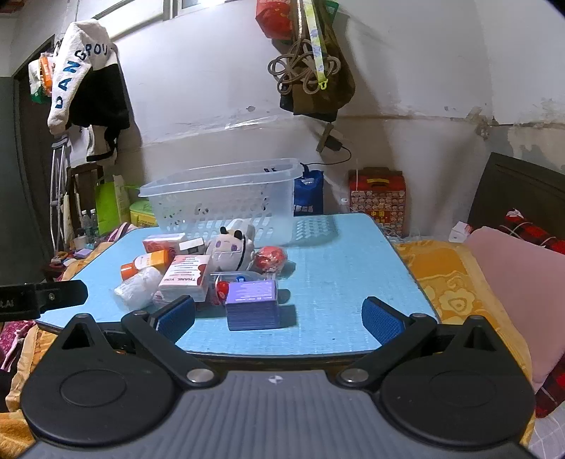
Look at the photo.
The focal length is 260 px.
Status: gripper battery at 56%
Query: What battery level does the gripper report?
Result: The gripper reports a battery level of 56%.
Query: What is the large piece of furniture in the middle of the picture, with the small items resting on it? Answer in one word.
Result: Table
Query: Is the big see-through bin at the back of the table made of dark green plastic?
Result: No, the big bin at the back of the table is clear, colourless plastic.
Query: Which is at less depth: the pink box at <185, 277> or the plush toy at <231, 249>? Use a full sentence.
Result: Comparing how far the pink box at <185, 277> and the plush toy at <231, 249> are from the camera, the nearer is the pink box.
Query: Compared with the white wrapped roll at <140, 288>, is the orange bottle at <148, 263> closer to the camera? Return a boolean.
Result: False
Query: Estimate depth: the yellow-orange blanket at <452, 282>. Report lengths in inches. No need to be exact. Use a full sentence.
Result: The distance between the lens and the yellow-orange blanket at <452, 282> is 24in.
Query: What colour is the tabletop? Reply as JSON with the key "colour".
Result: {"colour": "blue"}
